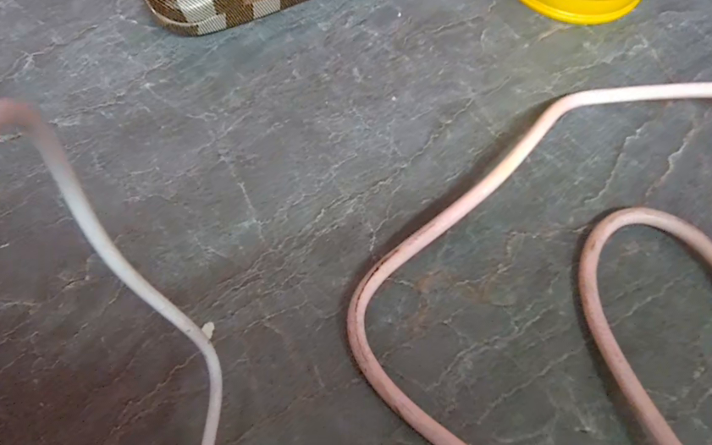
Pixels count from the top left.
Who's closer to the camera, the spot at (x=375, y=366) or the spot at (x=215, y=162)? spot at (x=375, y=366)
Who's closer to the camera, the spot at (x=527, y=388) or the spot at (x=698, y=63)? spot at (x=527, y=388)
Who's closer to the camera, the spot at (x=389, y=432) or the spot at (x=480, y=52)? spot at (x=389, y=432)
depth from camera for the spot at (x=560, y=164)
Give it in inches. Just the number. 11.5
